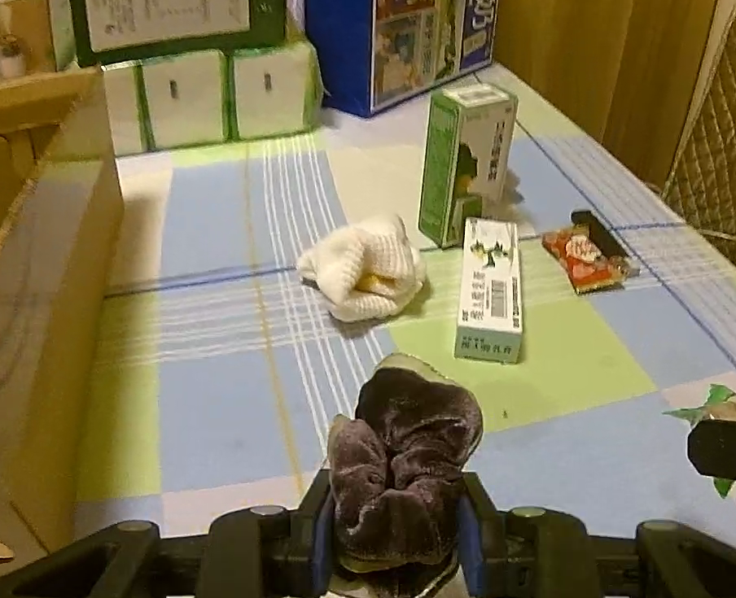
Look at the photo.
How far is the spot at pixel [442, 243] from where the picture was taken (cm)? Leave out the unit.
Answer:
45.7
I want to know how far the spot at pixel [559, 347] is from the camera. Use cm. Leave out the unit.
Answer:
38.0
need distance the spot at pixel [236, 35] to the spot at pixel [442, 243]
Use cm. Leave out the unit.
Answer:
28.5
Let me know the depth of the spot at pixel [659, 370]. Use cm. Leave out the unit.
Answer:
36.3
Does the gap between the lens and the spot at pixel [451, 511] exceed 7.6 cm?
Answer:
yes
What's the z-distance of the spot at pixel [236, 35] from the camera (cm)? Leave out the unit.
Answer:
52.9
